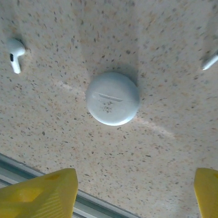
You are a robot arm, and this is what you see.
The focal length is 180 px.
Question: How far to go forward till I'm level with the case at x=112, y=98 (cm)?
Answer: 7.3

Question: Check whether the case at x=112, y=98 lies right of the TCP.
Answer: no

